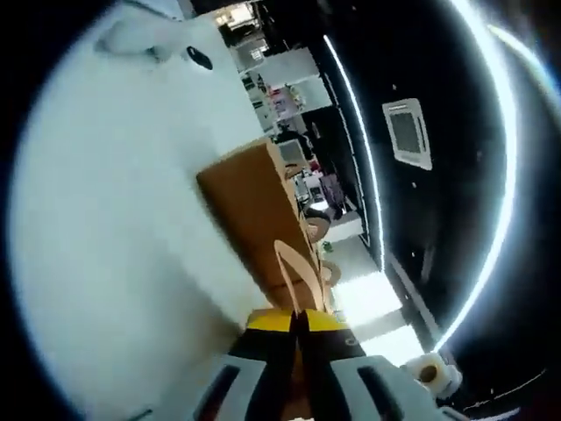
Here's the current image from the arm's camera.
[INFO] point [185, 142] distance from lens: 16 centimeters
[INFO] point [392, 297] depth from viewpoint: 432 centimeters
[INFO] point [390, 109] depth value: 196 centimeters
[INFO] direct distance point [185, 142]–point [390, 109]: 279 centimeters
